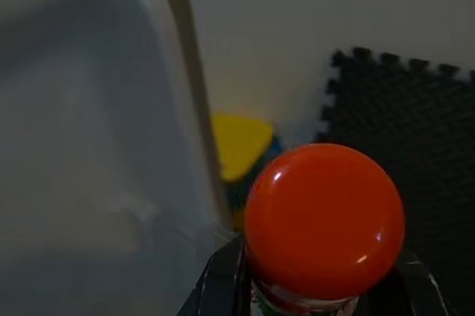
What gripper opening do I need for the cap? Approx. 3 centimeters
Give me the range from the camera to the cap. Approx. 8 centimeters
